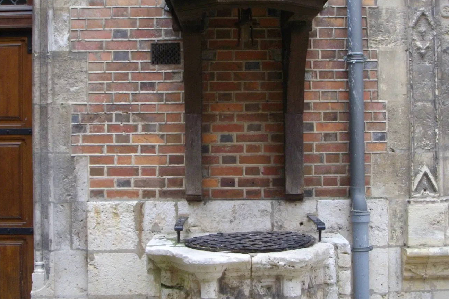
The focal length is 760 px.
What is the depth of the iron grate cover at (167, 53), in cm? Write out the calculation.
Edge pixels: (150, 53), (180, 53)
True size ≈ 21.2 cm
Size in pixels = 180 - 150 = 30 px
Distance from the camera = focal length × true size / size in pixels = 760 × 21.2 / 30 = 537.1 cm
